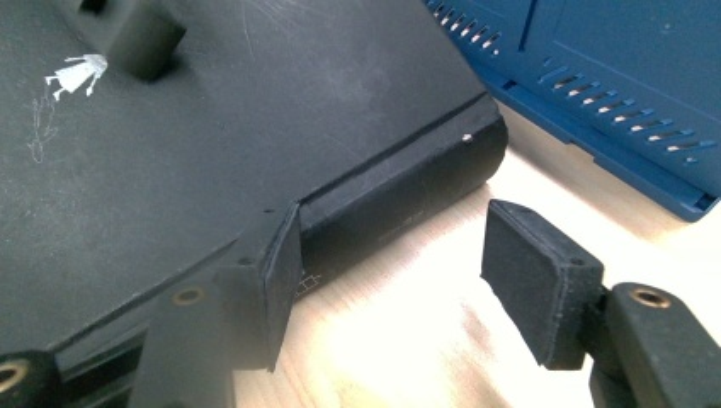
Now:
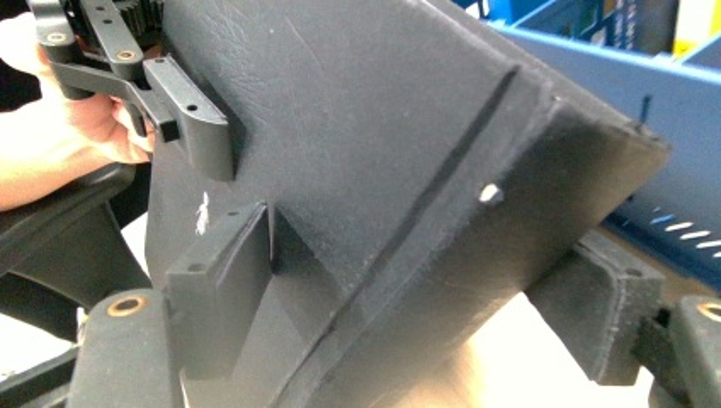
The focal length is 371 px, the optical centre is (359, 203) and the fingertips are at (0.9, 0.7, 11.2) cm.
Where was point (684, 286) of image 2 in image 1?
[566, 155]
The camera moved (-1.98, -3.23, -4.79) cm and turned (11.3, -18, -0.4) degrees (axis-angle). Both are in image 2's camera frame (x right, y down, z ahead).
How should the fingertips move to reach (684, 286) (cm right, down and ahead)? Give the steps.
Match in image 1: (566, 155)
Lens distortion: small
With the camera's turn undone = (566, 155) rotated by (-11.3, 18, 0.4) degrees = (757, 228)
Shift in x = 757 − 684 = 73 px
Pixels from centre = 757 − 359 = 398 px
Depth = (focal length × move right − pixels from centre × move ahead) / shift = (371 × (-1.98) − 398 × (-4.79)) / 73 = (-734.58 − (-1906.42)) / 73 = 1171.84 / 73 = 16.1 cm
Right of the camera = (x − centre x) × depth / focal length = (684 − 359) × 16.1 / 371 = 14.1 cm
Down from the camera = (y − centre y) × depth / focal length = (286 − 203) × 16.1 / 371 = 3.6 cm
From the fingertips = (right, down, depth) − fingertips = (14.1, 3.6, 16.1) − (0.9, 0.7, 11.2) = (13.2, 2.9, 4.9) cm
If I closed now, would that point be between the fingertips? no
